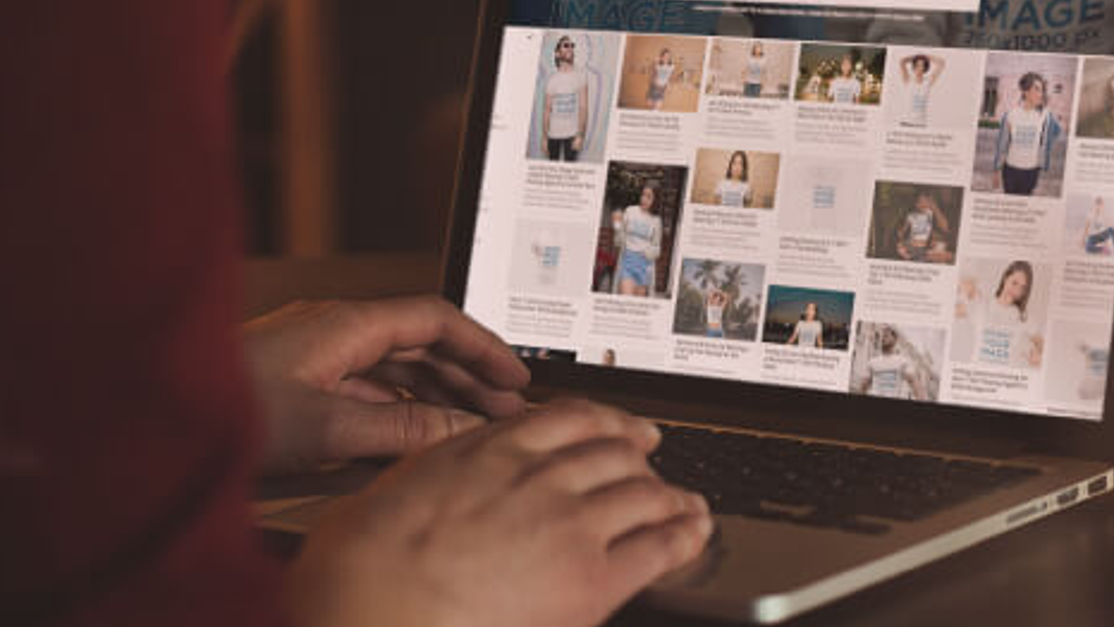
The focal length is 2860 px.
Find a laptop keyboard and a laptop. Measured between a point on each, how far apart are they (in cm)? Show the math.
Laptop keyboard: pixel (821, 477), depth ≈ 98.4 cm
Laptop: pixel (833, 190), depth ≈ 107.9 cm
Offset in the image plane ≈ 10.0 cm
Depth offset = 107.9 - 98.4 = 9.5 cm
Distance = √(offset in the image plane² + depth offset²) = √(10.0² + 9.5²) = 13.8 cm
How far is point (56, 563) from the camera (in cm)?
71.9
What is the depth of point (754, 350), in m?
1.082
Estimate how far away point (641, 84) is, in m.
1.126
